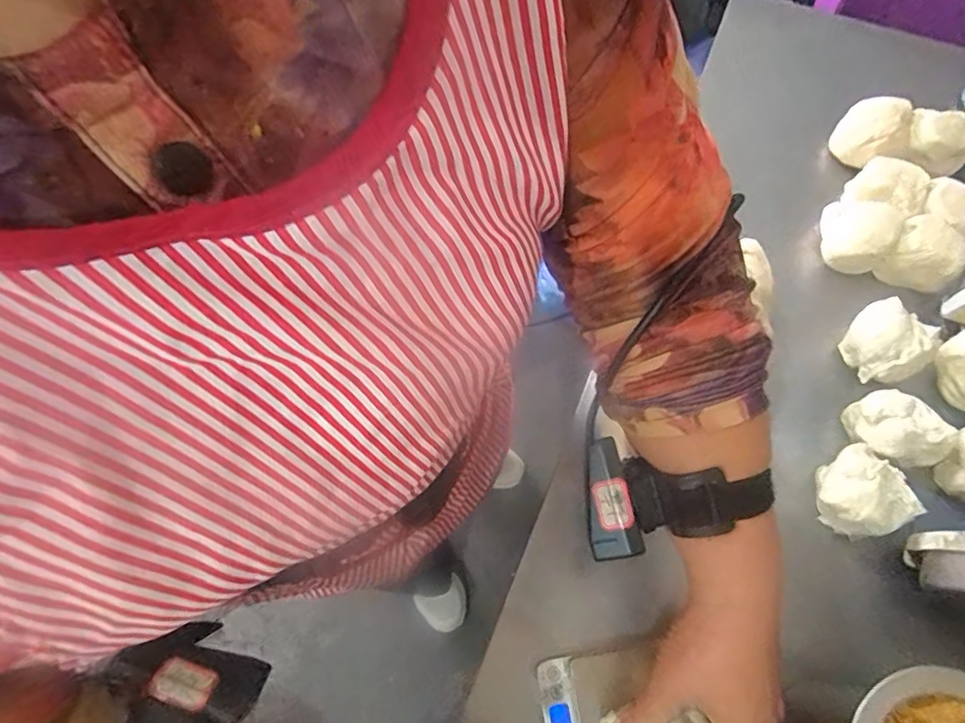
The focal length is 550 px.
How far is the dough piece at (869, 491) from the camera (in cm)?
43.7
